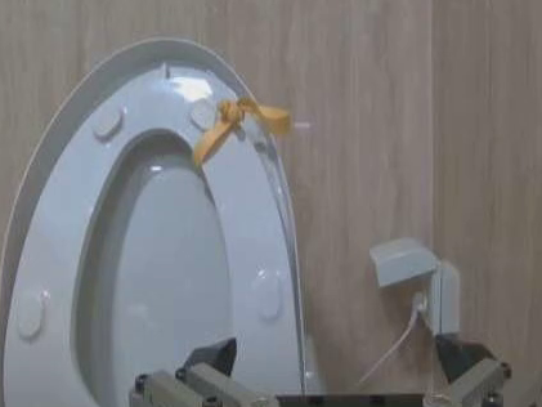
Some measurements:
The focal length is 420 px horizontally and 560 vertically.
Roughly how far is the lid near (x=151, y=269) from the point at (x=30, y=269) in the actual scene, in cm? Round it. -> It's about 15cm.
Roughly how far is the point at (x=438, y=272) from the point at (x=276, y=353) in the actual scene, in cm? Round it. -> It's about 38cm.
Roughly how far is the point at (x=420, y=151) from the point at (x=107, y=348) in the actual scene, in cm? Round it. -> It's about 66cm.
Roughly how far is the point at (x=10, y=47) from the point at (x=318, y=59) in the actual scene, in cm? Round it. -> It's about 61cm.
